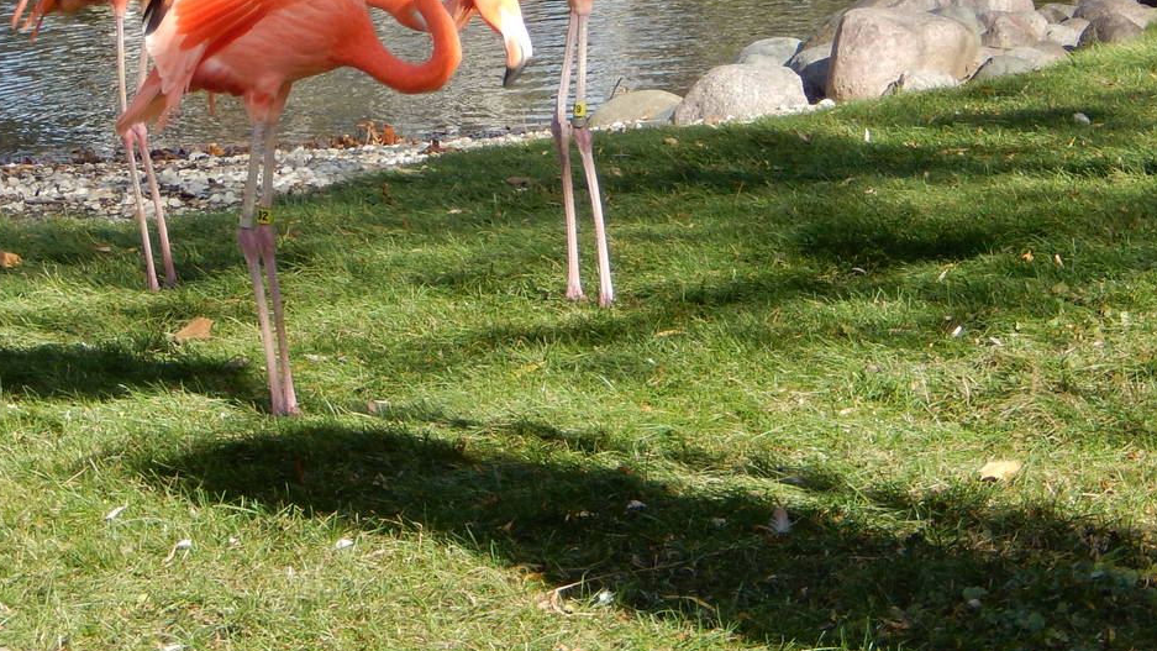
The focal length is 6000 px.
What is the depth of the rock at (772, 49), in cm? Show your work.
Opposite edges: (734, 60), (802, 41)
True size ≈ 20.2 cm
Apparent size = √((802 - 734)² + (60 - 41)²) = 71 px
Distance = focal length × true size / apparent size = 6000 × 20.2 / 71 = 1707.0 cm
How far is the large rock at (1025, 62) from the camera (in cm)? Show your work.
Opposite edges: (971, 77), (1068, 60)
True size ≈ 25.3 cm
Apparent size = √((1068 - 971)² + (77 - 60)²) = 98 px
Distance = focal length × true size / apparent size = 6000 × 25.3 / 98 = 1549.0 cm
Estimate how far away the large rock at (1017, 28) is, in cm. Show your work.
Opposite edges: (979, 26), (1048, 25)
True size ≈ 18.5 cm
Apparent size = √((1048 - 979)² + (26 - 25)²) = 69 px
Distance = focal length × true size / apparent size = 6000 × 18.5 / 69 = 1608.7 cm
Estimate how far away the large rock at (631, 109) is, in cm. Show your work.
Opposite edges: (594, 112), (679, 105)
True size ≈ 21.8 cm
Apparent size = √((679 - 594)² + (112 - 105)²) = 85 px
Distance = focal length × true size / apparent size = 6000 × 21.8 / 85 = 1538.8 cm
